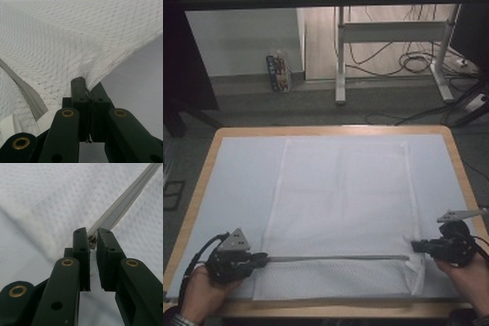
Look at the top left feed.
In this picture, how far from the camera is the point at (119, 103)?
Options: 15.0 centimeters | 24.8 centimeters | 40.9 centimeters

15.0 centimeters

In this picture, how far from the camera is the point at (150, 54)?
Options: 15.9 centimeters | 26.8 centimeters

15.9 centimeters

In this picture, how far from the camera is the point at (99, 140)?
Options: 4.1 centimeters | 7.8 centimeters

7.8 centimeters

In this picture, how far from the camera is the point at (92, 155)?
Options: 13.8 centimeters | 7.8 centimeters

13.8 centimeters

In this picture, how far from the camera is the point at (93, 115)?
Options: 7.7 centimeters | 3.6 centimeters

7.7 centimeters

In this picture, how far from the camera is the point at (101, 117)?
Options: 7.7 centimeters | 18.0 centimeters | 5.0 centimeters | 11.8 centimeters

7.7 centimeters

